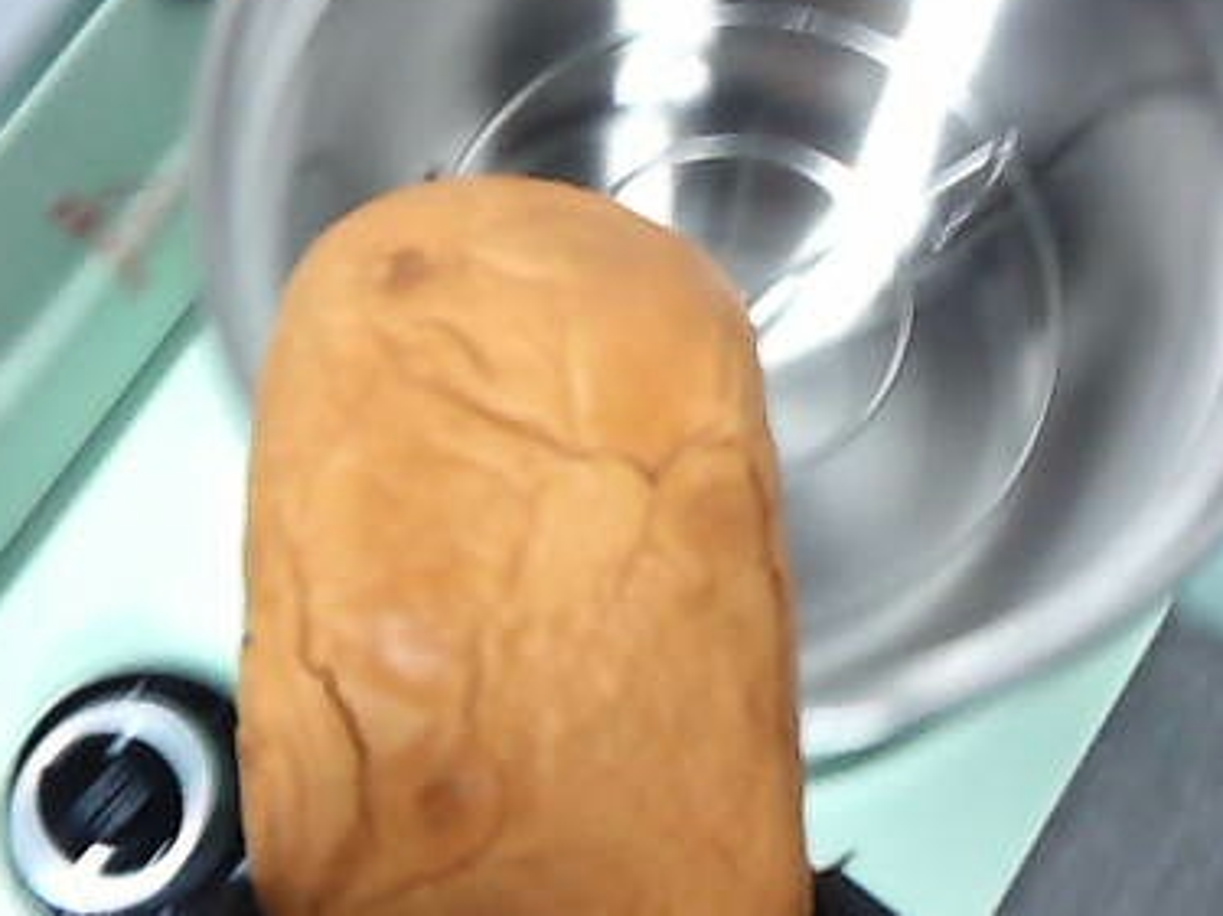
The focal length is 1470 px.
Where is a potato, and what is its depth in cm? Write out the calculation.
Location: (533, 692)
Edge pixels: (238, 726), (794, 682)
Size in pixels = √((794 - 238)² + (726 - 682)²) = 558 px
Physical size ≈ 4.3 cm
Distance from the camera = focal length · physical size / size in pixels = 1470 · 4.3 / 558 = 11.3 cm
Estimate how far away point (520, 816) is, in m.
0.10
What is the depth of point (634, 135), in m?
0.26
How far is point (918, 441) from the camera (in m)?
0.24
